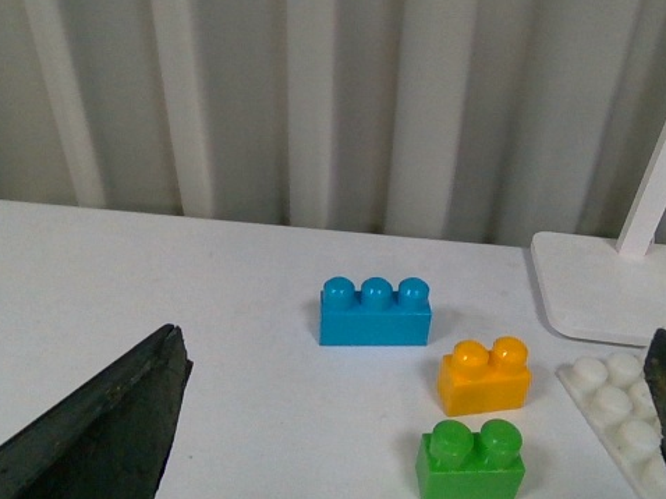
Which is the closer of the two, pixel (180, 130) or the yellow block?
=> the yellow block
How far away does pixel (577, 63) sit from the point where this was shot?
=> 0.575 meters
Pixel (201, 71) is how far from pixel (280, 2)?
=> 0.114 meters
